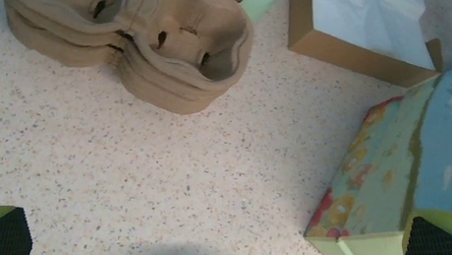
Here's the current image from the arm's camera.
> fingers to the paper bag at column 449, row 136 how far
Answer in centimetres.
30.7
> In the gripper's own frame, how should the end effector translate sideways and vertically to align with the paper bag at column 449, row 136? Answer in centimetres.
20.0 to the right, then 11.2 down
